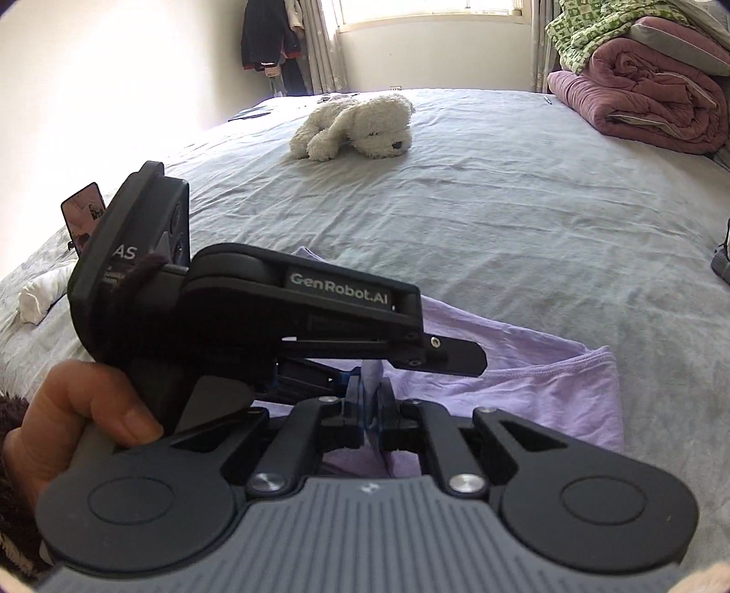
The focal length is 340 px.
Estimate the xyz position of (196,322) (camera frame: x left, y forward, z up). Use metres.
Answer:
(0.057, 0.104, -0.006)

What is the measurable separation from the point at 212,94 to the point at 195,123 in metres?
0.281

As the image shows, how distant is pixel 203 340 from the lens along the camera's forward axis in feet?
0.368

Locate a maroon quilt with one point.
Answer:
(639,105)

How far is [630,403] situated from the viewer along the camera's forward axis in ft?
0.568

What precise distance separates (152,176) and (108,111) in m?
1.927

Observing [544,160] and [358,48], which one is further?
[358,48]

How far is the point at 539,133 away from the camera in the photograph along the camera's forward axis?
0.651m

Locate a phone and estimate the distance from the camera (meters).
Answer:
(82,215), 0.373 meters

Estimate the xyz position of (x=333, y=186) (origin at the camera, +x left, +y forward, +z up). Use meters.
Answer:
(0.051, 0.505, 0.180)

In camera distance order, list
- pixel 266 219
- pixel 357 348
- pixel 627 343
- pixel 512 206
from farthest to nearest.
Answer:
pixel 266 219 > pixel 512 206 > pixel 627 343 > pixel 357 348

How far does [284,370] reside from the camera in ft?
0.554

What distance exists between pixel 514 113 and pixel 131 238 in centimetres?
103.1

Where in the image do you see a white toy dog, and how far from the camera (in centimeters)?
(361, 126), 56.2 centimeters

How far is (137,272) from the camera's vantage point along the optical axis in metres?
0.099

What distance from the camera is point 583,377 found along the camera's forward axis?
197 mm

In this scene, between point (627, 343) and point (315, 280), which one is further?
point (627, 343)

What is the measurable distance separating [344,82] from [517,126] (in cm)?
205.5

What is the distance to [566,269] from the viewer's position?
0.290 metres

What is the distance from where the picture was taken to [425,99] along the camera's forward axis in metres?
1.048
